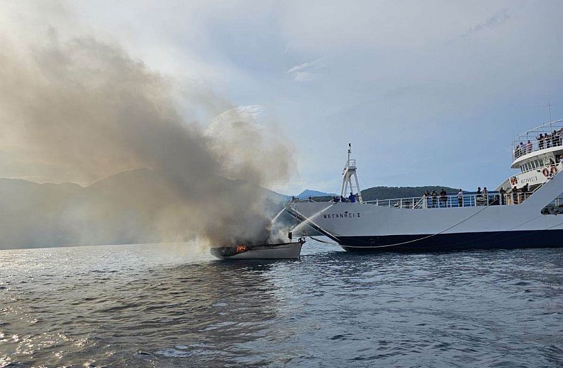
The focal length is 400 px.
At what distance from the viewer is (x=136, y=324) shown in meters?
13.3

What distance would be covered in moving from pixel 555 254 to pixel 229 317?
28.9m

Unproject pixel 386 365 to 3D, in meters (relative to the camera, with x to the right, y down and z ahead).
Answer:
(2.32, 3.99, 8.88)

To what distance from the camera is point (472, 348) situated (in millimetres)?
9812

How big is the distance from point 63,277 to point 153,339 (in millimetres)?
26855

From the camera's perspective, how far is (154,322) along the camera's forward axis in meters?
13.5

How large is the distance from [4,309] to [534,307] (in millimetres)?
21190

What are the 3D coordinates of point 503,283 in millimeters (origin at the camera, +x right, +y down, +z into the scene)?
(10585, 4742, 19312)

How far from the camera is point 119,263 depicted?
51.3 meters

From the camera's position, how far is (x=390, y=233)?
1510 inches

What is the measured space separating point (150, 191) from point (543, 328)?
31.5m

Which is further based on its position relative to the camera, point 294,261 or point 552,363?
point 294,261

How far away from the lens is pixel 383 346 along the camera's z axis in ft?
33.5

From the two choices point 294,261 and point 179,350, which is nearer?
point 179,350

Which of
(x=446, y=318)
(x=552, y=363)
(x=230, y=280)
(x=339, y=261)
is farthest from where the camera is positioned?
(x=339, y=261)

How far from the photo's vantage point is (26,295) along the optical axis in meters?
22.3

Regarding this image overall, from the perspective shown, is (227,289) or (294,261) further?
(294,261)

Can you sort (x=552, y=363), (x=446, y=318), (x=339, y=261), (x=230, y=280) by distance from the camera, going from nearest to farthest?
(x=552, y=363) < (x=446, y=318) < (x=230, y=280) < (x=339, y=261)

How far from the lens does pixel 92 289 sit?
77.4 feet

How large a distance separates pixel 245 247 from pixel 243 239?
2.45 ft

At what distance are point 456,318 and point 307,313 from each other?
489 cm

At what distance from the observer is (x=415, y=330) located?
11.7 meters

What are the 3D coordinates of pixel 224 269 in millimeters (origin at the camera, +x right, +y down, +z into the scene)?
(-4416, 6537, 31094)
